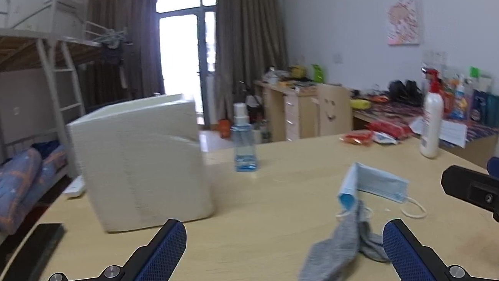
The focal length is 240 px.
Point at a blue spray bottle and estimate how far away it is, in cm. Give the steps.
Pixel: (243, 140)
Edges: (237, 102), (247, 171)
Apparent span = sqrt((247 - 237)^2 + (171 - 102)^2) = 70 px
True span ≈ 13.0 cm
Depth = focal length * true span / apparent span = 240 * 13.0 / 70 = 44.6 cm
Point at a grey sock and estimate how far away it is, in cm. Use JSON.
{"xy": [334, 263], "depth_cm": 18.5}
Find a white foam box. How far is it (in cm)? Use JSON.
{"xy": [141, 161], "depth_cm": 24.4}
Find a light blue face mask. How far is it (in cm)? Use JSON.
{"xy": [372, 186], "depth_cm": 34.0}
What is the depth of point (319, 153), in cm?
51.7
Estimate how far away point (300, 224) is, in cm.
28.8
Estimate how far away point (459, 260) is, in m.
0.188
